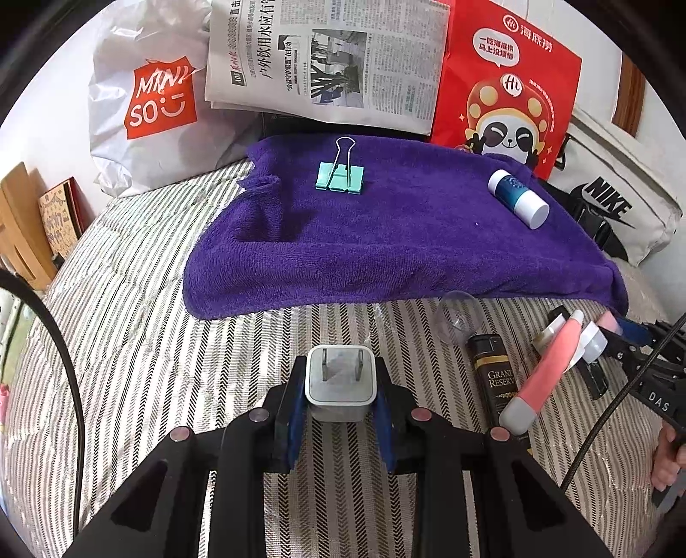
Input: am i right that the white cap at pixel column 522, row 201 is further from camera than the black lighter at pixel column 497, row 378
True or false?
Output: True
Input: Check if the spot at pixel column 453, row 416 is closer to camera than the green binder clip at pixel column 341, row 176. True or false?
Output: True
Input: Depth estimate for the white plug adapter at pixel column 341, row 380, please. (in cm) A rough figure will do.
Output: About 10 cm from the camera.
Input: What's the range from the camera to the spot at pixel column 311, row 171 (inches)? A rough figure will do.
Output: Roughly 10 in.
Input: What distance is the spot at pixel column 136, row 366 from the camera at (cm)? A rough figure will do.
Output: About 12 cm from the camera.
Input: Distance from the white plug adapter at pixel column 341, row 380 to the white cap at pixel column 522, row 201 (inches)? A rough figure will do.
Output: The distance is about 10 in.
